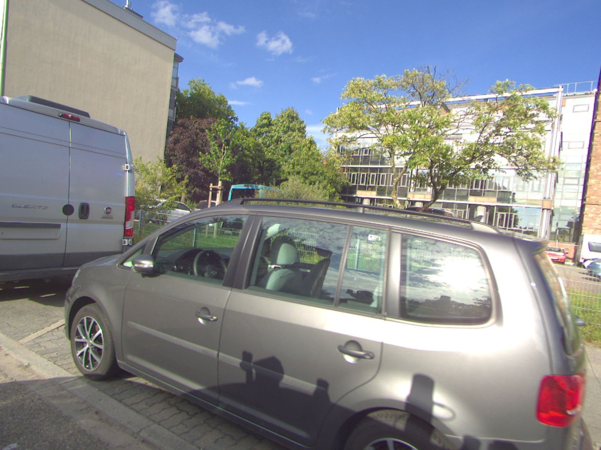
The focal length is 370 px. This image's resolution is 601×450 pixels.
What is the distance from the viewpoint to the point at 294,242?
2.76 metres

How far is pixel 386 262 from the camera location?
6.47 feet

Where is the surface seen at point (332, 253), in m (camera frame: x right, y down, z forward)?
(0.28, 0.24, 3.17)

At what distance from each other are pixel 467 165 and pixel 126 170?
22.2ft

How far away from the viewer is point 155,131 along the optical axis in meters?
33.1

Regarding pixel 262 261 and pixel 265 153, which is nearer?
pixel 262 261

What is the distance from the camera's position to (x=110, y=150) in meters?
5.50

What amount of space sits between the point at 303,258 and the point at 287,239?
0.20 metres

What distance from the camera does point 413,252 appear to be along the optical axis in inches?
73.8

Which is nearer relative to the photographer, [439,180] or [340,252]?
[340,252]

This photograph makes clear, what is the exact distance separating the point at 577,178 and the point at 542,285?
48.0m

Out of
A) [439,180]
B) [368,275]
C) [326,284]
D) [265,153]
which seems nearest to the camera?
[326,284]

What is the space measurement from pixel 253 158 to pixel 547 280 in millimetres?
43270

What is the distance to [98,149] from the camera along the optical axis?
17.4 ft

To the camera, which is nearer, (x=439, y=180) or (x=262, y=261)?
(x=262, y=261)

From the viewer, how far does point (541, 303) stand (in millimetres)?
1605

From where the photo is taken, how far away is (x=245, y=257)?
7.35 feet

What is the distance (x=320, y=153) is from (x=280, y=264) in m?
7.30

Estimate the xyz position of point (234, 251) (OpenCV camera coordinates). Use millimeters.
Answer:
(-414, 163, 2337)

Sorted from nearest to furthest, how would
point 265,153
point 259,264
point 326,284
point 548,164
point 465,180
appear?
point 259,264 < point 326,284 < point 548,164 < point 465,180 < point 265,153

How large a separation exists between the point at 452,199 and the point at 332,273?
42.9 m

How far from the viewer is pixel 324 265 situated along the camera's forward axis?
124 inches

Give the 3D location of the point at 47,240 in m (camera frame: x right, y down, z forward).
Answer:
(-3.27, 0.19, 4.82)
